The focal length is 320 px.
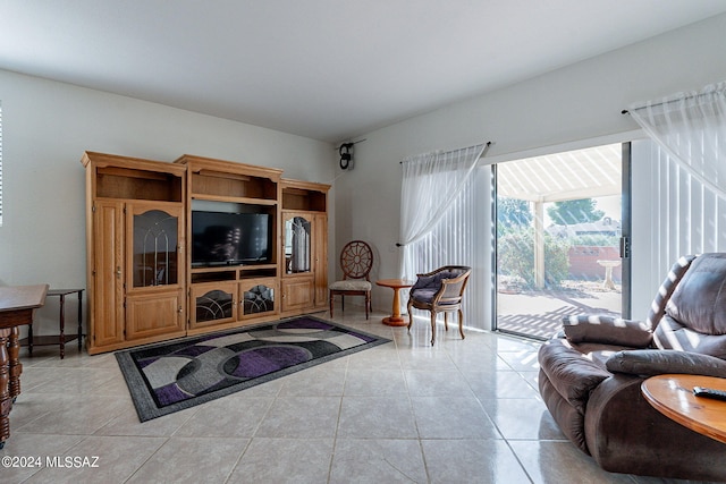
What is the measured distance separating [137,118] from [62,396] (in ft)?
10.2

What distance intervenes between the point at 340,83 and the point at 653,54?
9.24ft

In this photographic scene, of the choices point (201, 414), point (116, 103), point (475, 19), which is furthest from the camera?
point (116, 103)

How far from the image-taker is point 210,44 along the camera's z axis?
2752mm

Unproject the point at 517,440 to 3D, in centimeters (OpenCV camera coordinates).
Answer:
(88, 113, 181)

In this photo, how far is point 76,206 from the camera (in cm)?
351

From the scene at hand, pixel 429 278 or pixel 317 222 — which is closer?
pixel 429 278

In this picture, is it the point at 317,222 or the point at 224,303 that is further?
the point at 317,222

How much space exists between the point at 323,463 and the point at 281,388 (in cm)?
91

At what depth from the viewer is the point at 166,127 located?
406cm

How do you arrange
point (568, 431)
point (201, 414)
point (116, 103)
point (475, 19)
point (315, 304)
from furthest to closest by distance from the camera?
point (315, 304) > point (116, 103) > point (475, 19) > point (201, 414) > point (568, 431)

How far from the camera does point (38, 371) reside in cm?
272

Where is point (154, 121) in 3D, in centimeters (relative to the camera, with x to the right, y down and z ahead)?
(-261, -151, 398)

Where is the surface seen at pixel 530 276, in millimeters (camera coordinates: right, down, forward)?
(2065, 420, 3916)

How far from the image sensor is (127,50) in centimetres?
281

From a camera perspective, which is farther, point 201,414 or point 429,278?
point 429,278

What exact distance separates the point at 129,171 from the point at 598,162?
5.12 metres

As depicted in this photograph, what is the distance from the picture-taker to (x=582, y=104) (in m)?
3.04

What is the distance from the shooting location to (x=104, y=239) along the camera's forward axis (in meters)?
3.19

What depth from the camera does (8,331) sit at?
1.96 metres

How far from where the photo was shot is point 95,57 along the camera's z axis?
9.55 ft

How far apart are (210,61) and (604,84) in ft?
12.1

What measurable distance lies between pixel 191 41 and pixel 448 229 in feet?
11.0
